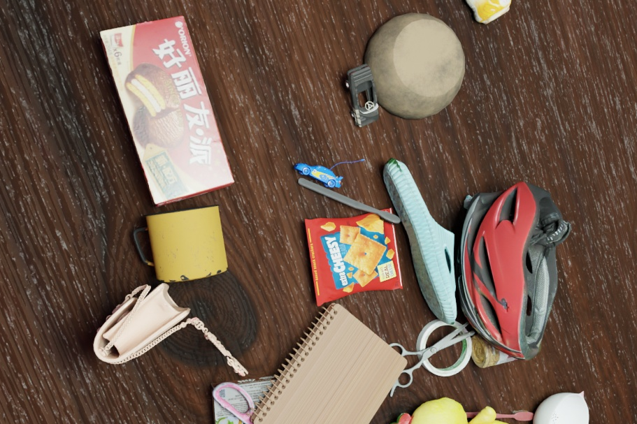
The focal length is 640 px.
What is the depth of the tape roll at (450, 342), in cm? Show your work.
Edges: (415, 348), (471, 348)
True span across the view ≈ 9.2 cm
Apparent span = 471 − 415 = 56 px
Distance from the camera = focal length × true span / apparent span = 640 × 9.2 / 56 = 105.1 cm
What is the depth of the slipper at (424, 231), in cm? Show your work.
Edges: (396, 160), (452, 322)
True span across the view ≈ 26.5 cm
Apparent span = √((452 − 396)² + (322 − 160)²) = 171 px
Distance from the camera = focal length × true span / apparent span = 640 × 26.5 / 171 = 99.2 cm
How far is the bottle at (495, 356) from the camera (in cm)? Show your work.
Edges: (473, 335), (515, 360)
True span across the view ≈ 8.2 cm
Apparent span = √((515 − 473)² + (360 − 335)²) = 49 px
Distance from the camera = focal length × true span / apparent span = 640 × 8.2 / 49 = 107.1 cm
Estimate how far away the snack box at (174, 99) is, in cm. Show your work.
Edges: (140, 22), (193, 196)
True span across the view ≈ 24.9 cm
Apparent span = √((193 − 140)² + (196 − 22)²) = 182 px
Distance from the camera = focal length × true span / apparent span = 640 × 24.9 / 182 = 87.6 cm
